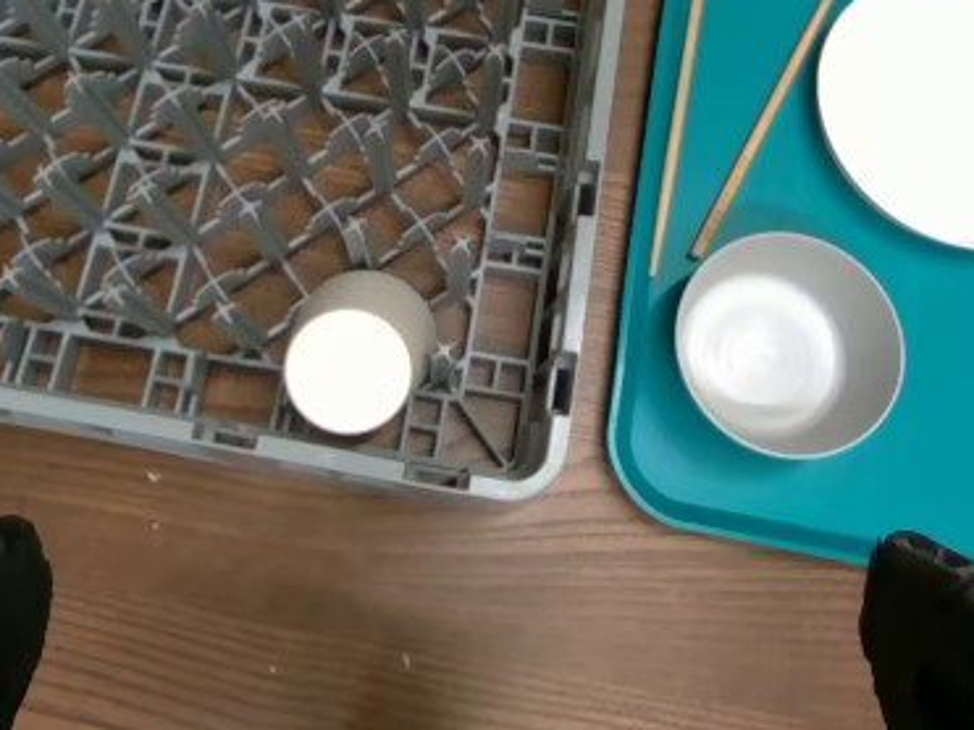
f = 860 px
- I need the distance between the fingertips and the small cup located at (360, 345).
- ~282 mm
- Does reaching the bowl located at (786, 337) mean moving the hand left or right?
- right
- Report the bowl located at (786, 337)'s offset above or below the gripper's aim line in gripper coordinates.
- down 179 mm
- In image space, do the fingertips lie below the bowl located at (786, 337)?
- yes
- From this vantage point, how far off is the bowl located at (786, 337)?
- ~486 mm
